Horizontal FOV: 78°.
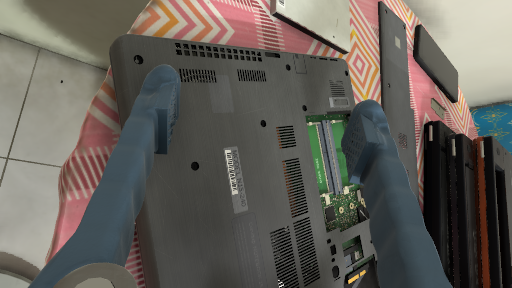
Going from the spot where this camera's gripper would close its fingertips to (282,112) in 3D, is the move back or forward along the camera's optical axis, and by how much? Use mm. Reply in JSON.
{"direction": "forward", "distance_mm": 108}

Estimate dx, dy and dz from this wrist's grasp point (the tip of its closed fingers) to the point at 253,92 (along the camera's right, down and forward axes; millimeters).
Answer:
(-7, -25, 90)

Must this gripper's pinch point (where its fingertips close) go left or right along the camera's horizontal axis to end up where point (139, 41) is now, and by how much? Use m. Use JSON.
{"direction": "left", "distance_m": 0.082}

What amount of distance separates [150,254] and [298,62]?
0.702ft

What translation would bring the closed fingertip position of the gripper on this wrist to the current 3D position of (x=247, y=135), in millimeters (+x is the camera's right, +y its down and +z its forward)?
(-12, 12, 79)

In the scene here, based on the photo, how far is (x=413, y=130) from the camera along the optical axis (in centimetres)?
49.0

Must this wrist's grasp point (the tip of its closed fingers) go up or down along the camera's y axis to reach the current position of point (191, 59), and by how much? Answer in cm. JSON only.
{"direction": "up", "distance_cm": 4.3}

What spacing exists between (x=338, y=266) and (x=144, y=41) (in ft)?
0.85

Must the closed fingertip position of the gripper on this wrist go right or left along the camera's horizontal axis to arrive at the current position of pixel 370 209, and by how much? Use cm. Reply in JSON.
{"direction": "right", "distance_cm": 4.3}

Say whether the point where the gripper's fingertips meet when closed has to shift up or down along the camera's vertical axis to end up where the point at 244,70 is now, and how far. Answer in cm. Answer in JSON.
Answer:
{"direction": "up", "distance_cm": 4.2}

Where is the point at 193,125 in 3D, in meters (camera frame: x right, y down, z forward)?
(-0.045, -0.013, 0.226)

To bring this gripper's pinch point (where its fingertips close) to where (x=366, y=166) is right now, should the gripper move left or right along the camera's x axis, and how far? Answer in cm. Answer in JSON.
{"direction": "right", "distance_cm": 4.6}

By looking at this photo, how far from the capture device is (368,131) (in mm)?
148

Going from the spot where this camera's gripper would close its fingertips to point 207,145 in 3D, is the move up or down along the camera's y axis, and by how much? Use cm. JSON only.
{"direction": "down", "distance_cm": 2.0}

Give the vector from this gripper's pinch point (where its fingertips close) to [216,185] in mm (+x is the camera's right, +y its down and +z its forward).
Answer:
(-34, 49, 55)

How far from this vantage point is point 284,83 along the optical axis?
291 millimetres

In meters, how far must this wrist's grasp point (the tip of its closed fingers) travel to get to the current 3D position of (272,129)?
0.10

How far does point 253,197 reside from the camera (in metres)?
0.25

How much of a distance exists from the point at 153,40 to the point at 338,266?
0.837 feet

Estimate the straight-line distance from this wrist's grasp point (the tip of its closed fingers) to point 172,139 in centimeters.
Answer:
7.4
